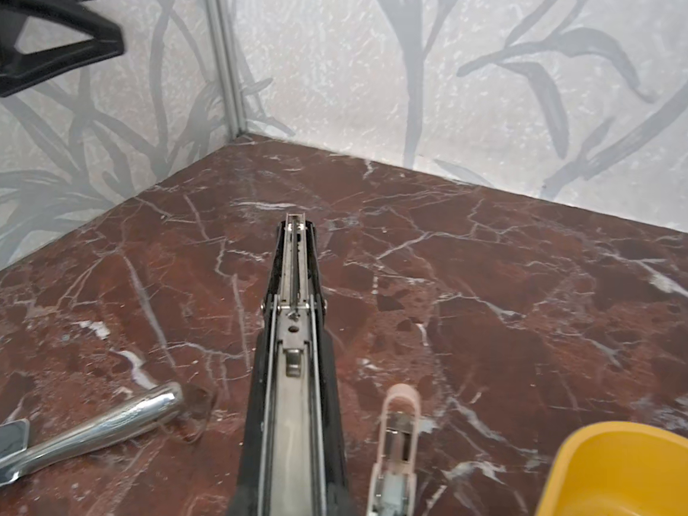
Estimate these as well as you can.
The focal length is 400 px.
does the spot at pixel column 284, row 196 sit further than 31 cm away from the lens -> Yes
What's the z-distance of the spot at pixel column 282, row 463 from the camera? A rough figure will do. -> Approx. 8 cm
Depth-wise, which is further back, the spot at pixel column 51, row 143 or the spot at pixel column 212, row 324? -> The spot at pixel column 51, row 143
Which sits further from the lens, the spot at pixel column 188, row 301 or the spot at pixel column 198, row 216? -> The spot at pixel column 198, row 216
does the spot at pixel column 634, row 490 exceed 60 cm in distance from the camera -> No
